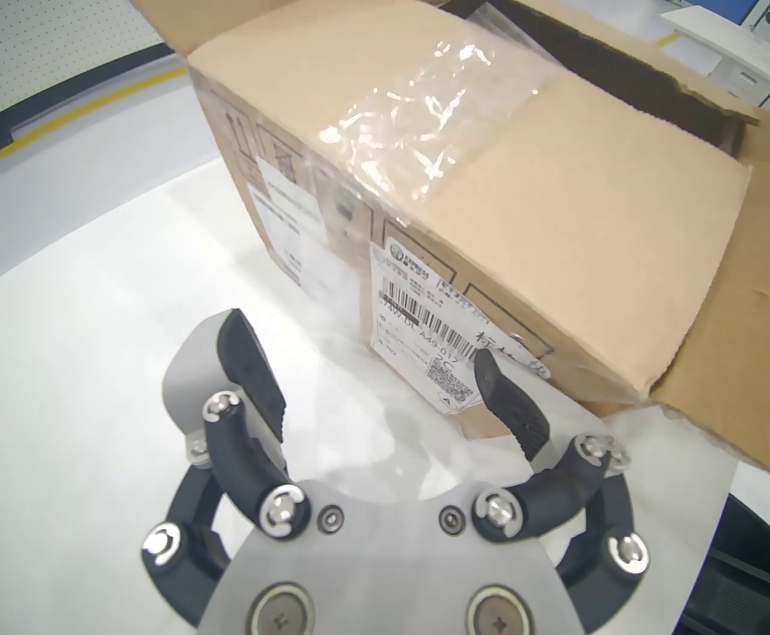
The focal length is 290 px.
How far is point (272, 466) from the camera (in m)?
0.071
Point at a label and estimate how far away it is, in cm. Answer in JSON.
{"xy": [447, 325], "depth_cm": 12.7}
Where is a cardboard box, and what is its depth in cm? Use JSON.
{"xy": [581, 221], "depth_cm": 9.9}
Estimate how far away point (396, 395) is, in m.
0.228
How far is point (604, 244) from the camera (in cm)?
9.6
